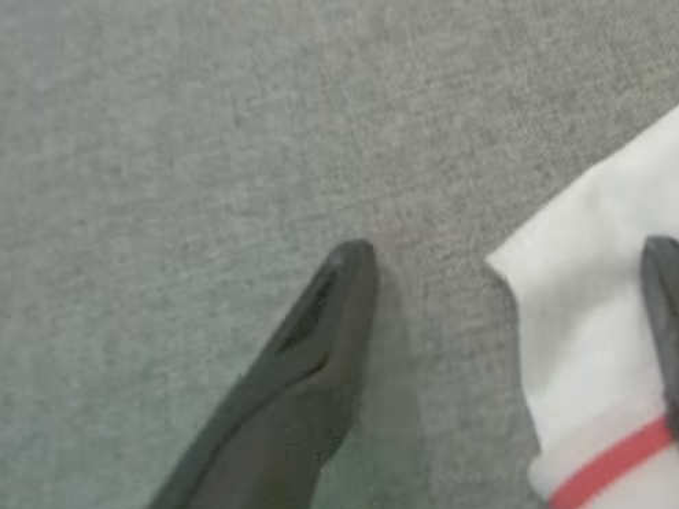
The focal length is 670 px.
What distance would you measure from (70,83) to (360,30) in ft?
0.248

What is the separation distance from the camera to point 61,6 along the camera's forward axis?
0.532 ft

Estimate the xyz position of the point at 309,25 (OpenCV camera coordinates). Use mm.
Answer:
(-7, -51, 151)

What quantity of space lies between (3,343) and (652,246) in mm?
129

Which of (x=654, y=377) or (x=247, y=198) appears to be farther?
(x=247, y=198)

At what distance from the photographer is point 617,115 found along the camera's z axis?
0.123 meters

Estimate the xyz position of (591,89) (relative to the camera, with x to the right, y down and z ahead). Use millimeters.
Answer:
(48, -32, 121)

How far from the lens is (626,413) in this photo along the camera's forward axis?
0.344 ft

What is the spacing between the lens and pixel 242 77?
0.544ft

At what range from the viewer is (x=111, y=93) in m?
0.174

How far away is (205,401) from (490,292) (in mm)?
56

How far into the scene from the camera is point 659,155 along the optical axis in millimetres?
118

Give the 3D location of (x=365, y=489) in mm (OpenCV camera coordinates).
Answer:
(5, 40, 119)

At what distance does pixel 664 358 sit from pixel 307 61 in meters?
0.106

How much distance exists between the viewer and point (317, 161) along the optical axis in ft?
0.488

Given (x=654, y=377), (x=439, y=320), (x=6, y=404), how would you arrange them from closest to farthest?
1. (x=654, y=377)
2. (x=439, y=320)
3. (x=6, y=404)

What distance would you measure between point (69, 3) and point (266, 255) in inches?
2.92

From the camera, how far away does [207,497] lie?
0.293ft

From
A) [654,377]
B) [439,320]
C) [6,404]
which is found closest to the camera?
[654,377]

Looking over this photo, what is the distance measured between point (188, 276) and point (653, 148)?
0.096 m

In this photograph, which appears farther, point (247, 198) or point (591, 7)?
point (247, 198)

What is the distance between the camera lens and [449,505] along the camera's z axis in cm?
11.3
